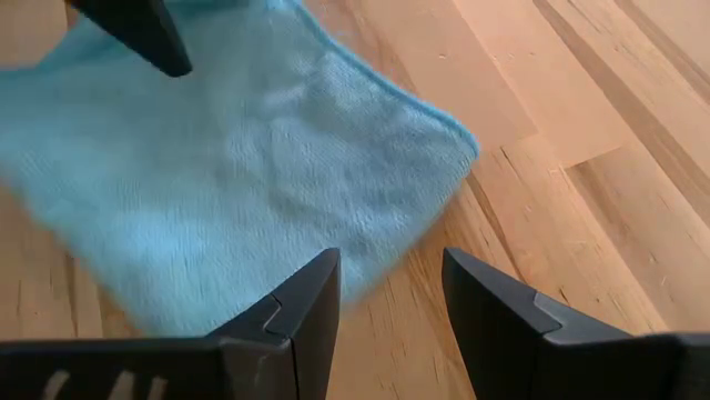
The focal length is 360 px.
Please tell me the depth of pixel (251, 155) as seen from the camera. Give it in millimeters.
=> Maybe 182 millimetres.
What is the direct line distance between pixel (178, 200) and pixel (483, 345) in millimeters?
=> It's about 153 millimetres.
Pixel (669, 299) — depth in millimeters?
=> It's roughly 152 millimetres from the lens.
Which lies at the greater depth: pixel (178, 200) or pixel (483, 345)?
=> pixel (178, 200)
